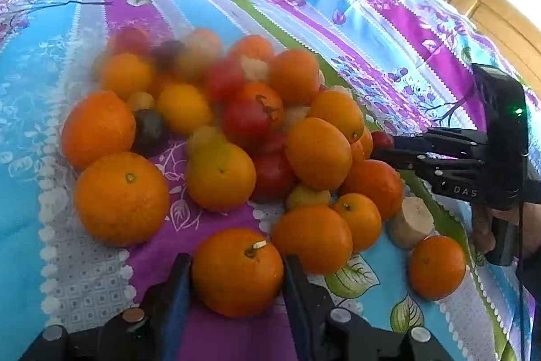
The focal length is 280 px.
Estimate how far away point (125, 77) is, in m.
0.15
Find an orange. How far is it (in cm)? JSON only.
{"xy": [237, 271], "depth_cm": 9.8}
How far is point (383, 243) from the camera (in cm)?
17.2
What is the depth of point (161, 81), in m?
0.17
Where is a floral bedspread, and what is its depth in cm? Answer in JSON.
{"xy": [8, 263], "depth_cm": 8.5}
